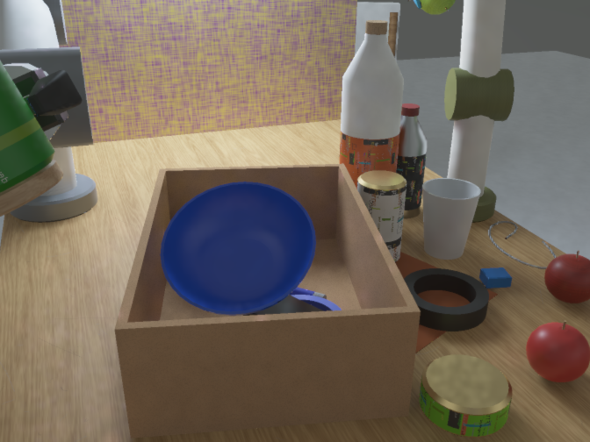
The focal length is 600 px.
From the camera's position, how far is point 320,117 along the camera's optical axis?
4.895 feet

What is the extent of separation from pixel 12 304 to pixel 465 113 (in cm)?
68.3

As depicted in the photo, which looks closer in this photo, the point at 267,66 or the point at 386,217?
the point at 386,217

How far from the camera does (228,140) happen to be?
1.349 meters

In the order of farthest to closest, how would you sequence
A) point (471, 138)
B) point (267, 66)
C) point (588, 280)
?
point (267, 66)
point (471, 138)
point (588, 280)

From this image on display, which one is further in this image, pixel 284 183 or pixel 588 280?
pixel 284 183

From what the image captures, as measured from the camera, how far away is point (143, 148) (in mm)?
1294

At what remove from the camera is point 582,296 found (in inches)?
28.68

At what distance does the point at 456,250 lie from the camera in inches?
33.56

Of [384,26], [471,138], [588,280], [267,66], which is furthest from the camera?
[267,66]

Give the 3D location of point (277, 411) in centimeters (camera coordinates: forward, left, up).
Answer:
(55.5, 1.7, -17.6)

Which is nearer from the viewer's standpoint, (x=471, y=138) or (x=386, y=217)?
(x=386, y=217)

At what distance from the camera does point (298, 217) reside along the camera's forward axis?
0.632 metres

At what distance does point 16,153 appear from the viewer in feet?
1.367

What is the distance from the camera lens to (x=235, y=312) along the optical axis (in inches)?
22.11

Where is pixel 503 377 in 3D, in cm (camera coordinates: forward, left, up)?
(57.5, -20.1, -15.1)

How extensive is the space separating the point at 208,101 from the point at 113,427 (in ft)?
3.075

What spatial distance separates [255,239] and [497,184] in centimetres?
239.3

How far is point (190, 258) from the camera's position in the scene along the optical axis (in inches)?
25.01

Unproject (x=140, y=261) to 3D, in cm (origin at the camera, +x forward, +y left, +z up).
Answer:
(60.2, 15.4, -4.1)

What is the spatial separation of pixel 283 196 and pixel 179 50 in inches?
31.10

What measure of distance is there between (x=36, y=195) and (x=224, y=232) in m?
0.255

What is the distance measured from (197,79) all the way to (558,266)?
898mm
